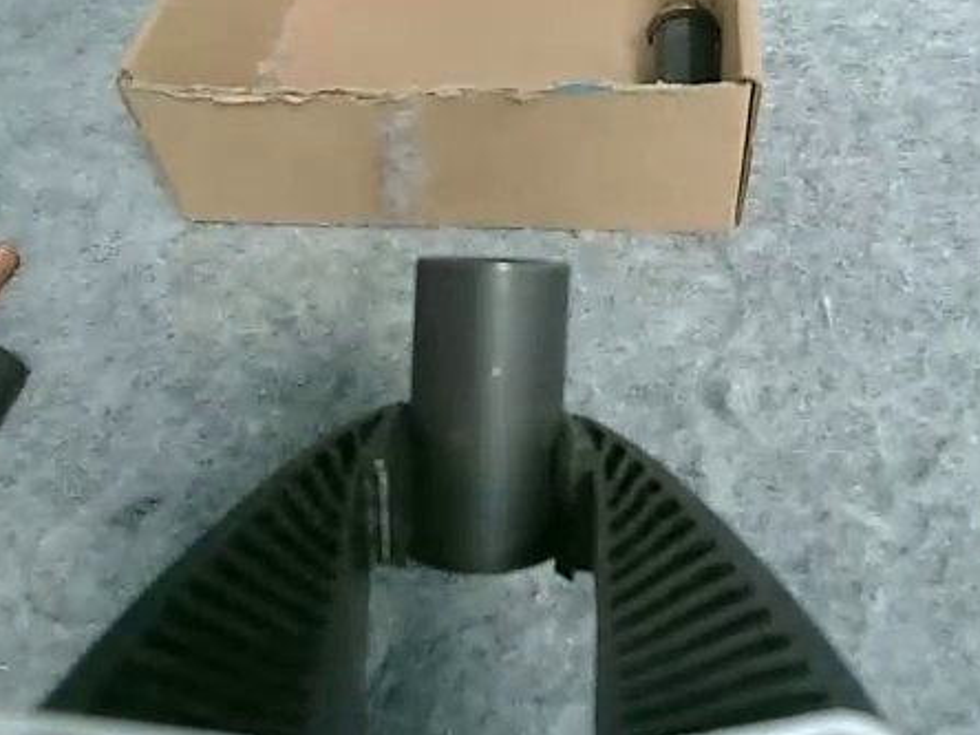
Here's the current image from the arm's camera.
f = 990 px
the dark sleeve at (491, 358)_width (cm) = 1.7
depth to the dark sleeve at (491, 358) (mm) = 106
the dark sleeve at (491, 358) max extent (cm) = 3.4
